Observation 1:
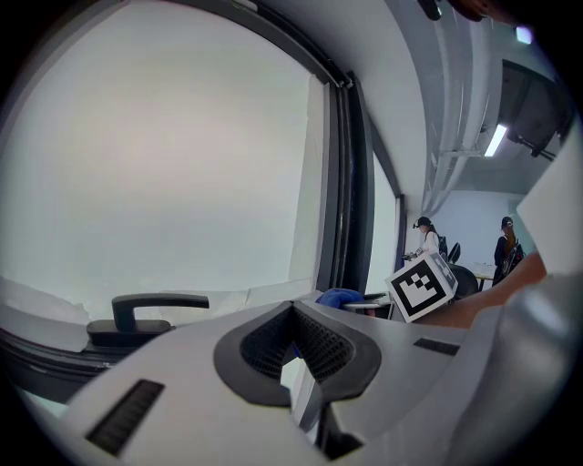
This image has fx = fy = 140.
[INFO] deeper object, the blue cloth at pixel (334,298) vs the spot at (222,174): the blue cloth at pixel (334,298)
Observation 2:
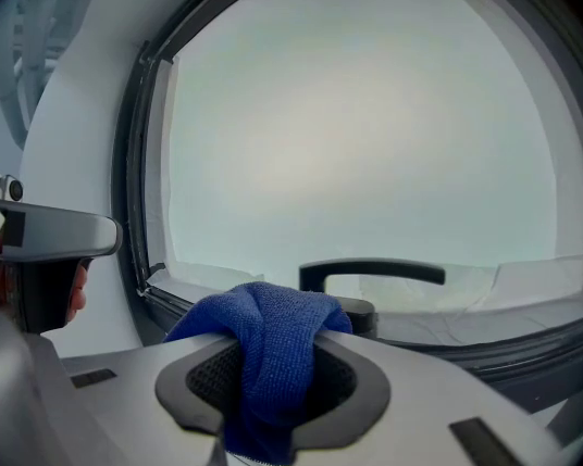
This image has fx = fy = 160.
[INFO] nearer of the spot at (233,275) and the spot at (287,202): the spot at (287,202)
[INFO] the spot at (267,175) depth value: 20.7 centimeters
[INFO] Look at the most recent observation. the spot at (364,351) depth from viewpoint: 6.5 centimeters
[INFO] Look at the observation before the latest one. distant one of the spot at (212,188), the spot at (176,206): the spot at (212,188)
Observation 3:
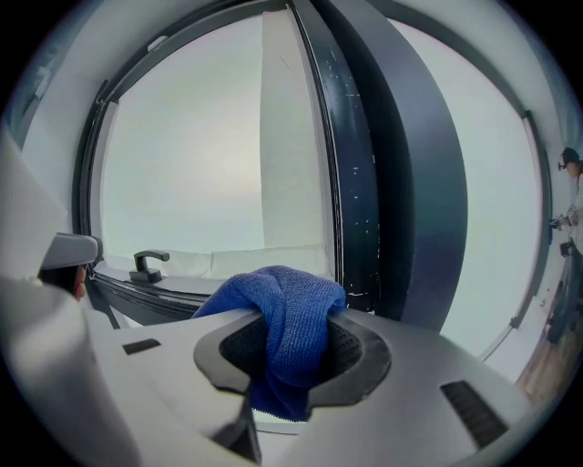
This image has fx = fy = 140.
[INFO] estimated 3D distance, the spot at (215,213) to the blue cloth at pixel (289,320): 20.3 centimeters
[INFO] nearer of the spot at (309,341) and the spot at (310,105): the spot at (309,341)
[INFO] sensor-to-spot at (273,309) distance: 8.0 centimeters
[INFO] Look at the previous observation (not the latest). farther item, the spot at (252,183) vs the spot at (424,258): the spot at (252,183)
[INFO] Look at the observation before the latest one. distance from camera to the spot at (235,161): 22.8 centimeters
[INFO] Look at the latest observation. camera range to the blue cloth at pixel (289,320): 7.6 centimeters
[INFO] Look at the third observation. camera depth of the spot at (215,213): 21.0 centimeters
